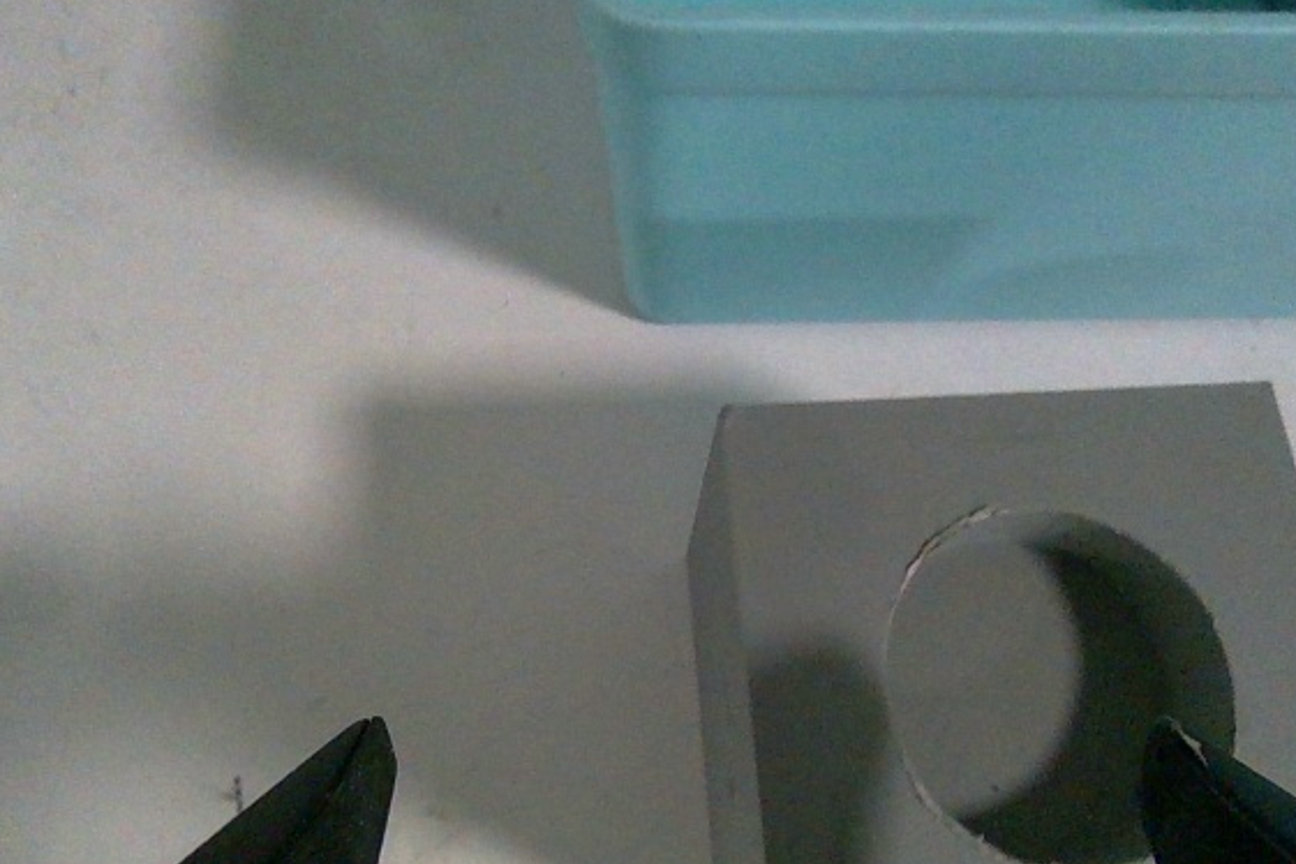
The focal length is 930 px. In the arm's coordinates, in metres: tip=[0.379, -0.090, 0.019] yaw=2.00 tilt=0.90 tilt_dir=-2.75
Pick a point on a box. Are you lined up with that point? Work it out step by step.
Box: at (846, 142)
Going straight down, the gripper lands at: (670, 814)
Offset right in the image ≈ 0.023 m
Offset up in the image ≈ 0.106 m
Image right, in the arm's axes = (cos(yaw), sin(yaw)) = (cos(2.00), sin(2.00)) = (-0.416, 0.909)
Image up, in the arm's axes = (-sin(yaw), cos(yaw)) = (-0.909, -0.416)
Move = offset right × image right + offset up × image up = 0.023 × (-0.416, 0.909) + 0.106 × (-0.909, -0.416) = (-0.106, -0.023) m
New position = tip + move = (0.379, -0.090) + (-0.106, -0.023) = (0.273, -0.113) m
Distance to move = √((-0.106)² + (-0.023)²) = 0.108 m
Lined up (within 0.02 m)? 0.108 ≥ 0.02, so no
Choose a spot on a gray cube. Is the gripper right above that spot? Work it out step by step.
Gray cube: at (955, 597)
Going straight down, the gripper lands at: (670, 814)
Offset right in the image ≈ 0.038 m
Offset up in the image ≈ 0.026 m
Image right, in the arm's axes = (cos(yaw), sin(yaw)) = (cos(2.00), sin(2.00)) = (-0.416, 0.909)
Image up, in the arm's axes = (-sin(yaw), cos(yaw)) = (-0.909, -0.416)
Move = offset right × image right + offset up × image up = 0.038 × (-0.416, 0.909) + 0.026 × (-0.909, -0.416) = (-0.039, 0.024) m
New position = tip + move = (0.379, -0.090) + (-0.039, 0.024) = (0.340, -0.066) m
Distance to move = √((-0.039)² + 0.024²) = 0.046 m
Lined up (within 0.02 m)? 0.046 ≥ 0.02, so no
